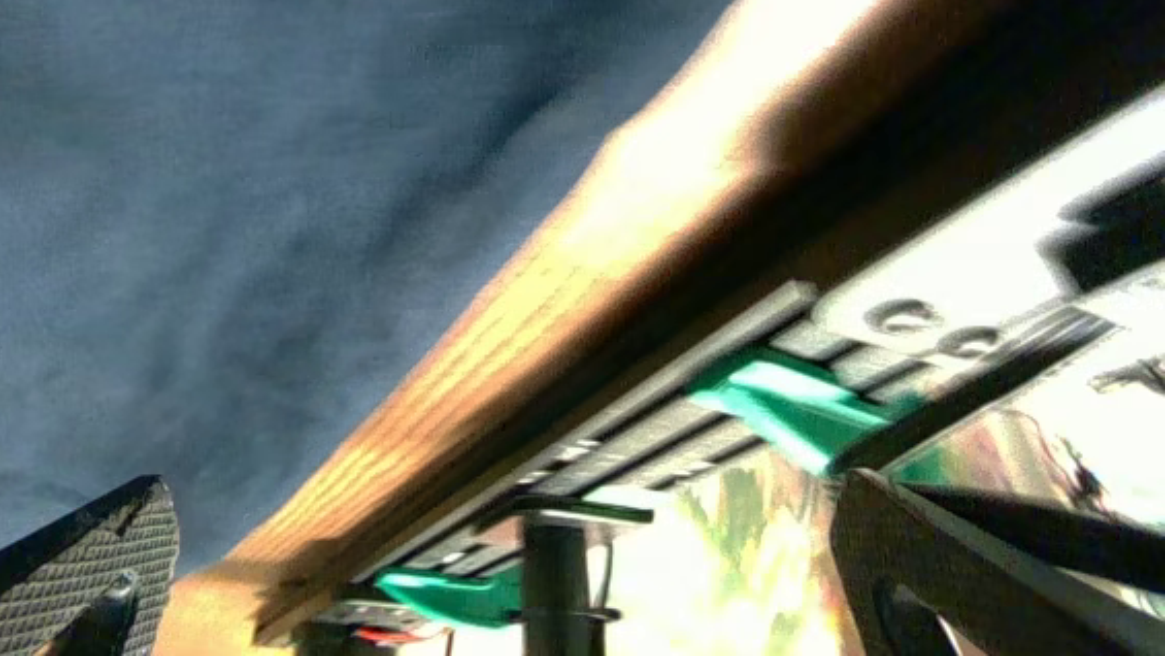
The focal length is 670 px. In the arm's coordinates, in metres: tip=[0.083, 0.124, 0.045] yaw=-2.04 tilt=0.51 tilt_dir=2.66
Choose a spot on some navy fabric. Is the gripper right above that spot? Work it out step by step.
Navy fabric: pixel (223, 128)
Going straight down, the gripper lands at: (501, 279)
Error right in the picture ≈ -0.045 m
Error up in the picture ≈ 0.025 m
Picture right, in the arm's axes = (cos(yaw), sin(yaw)) = (cos(-2.04), sin(-2.04)) = (-0.452, -0.892)
Picture up, in the arm's axes = (-sin(yaw), cos(yaw)) = (0.892, -0.452)
Move = error right × picture right + error up × picture up = -0.045 × (-0.452, -0.892) + 0.025 × (0.892, -0.452) = (0.043, 0.029) m
Goal = tip + move = (0.083, 0.124) + (0.043, 0.029) = (0.126, 0.153) m
Distance to move = √(0.043² + 0.029²) = 0.052 m
Lined up (within 0.02 m)? 0.052 ≥ 0.02, so no
